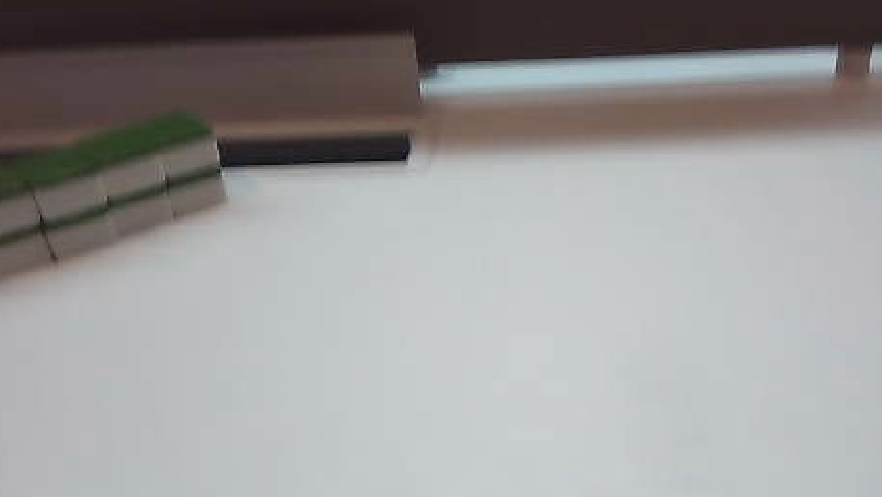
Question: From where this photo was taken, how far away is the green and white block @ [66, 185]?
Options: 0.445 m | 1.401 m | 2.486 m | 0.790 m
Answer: 0.445 m

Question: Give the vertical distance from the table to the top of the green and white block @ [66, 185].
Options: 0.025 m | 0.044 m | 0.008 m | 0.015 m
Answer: 0.044 m

